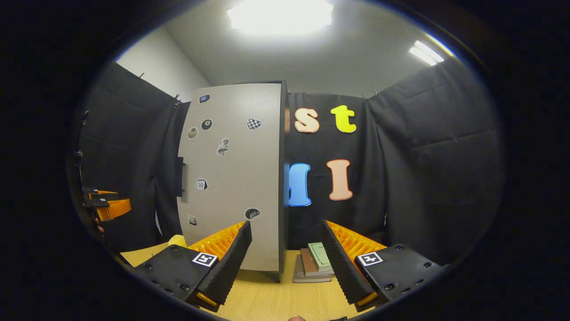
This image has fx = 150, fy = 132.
<question>When you look at this photo, can you tell me which of the two, the surface at 382,252 or the surface at 304,194, is positioned farther away from the camera that took it?</question>
<answer>the surface at 304,194</answer>
<question>Tell me how far into the scene the surface at 374,184 sits, measured from the camera.</question>
<answer>828 millimetres</answer>
<question>How far does the surface at 207,253 lie from the point of view of this shot?</question>
<answer>70 millimetres</answer>
